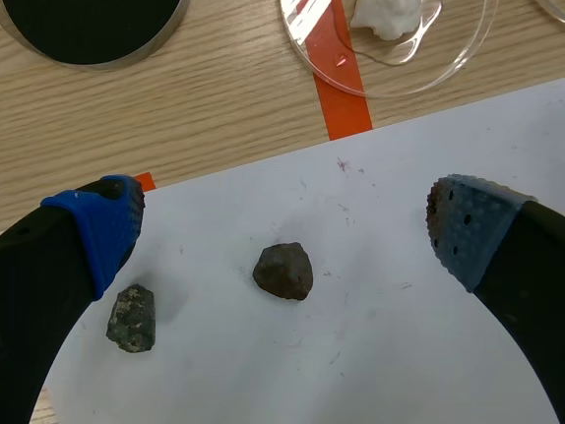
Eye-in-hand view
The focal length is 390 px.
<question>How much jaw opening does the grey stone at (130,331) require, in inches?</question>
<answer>Roughly 0.7in</answer>
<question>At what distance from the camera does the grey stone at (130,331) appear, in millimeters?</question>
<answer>Roughly 162mm</answer>
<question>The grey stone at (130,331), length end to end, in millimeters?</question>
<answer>Roughly 28mm</answer>
